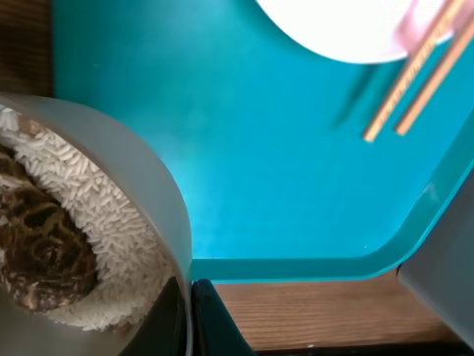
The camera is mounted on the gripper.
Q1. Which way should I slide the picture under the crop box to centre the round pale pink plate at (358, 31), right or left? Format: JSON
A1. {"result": "left"}

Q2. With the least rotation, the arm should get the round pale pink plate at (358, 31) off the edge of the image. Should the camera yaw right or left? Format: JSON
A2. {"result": "left"}

